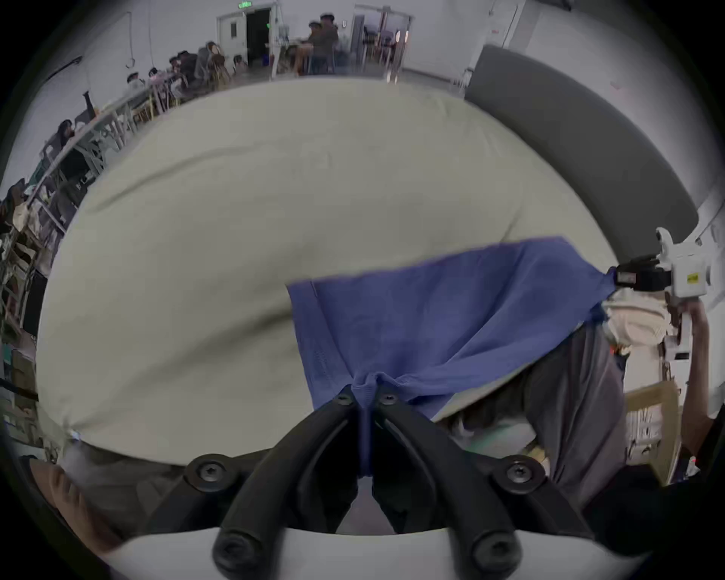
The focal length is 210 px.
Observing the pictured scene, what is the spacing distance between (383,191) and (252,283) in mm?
240

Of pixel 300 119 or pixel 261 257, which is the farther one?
pixel 300 119

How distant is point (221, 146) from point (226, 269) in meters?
0.367

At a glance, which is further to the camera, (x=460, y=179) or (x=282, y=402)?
(x=460, y=179)

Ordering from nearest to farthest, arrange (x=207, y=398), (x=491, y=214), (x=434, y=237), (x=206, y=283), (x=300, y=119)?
(x=207, y=398), (x=206, y=283), (x=434, y=237), (x=491, y=214), (x=300, y=119)

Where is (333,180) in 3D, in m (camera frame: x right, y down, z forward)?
(-0.047, -0.179, 0.320)

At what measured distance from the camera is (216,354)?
0.186 m

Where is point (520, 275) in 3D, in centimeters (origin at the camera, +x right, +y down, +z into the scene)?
(24.0, -2.3, 27.0)

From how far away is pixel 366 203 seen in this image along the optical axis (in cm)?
30.3

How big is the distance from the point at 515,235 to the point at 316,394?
0.409m

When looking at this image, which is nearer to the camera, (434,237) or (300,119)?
(434,237)

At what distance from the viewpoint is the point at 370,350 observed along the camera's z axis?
0.208 metres

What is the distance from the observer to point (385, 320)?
22.4 centimetres

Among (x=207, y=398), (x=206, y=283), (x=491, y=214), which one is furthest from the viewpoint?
(x=491, y=214)

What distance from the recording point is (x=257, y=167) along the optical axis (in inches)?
12.54

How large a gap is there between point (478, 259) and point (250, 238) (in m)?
0.313

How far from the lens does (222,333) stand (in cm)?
19.6

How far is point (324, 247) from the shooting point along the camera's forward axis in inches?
10.20

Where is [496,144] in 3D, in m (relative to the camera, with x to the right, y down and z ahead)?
(0.492, -0.540, 0.571)

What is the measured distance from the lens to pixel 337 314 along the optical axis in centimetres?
22.3

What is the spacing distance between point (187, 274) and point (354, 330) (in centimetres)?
22.4

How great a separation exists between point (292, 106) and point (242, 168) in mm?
384

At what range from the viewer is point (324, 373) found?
19.6 cm
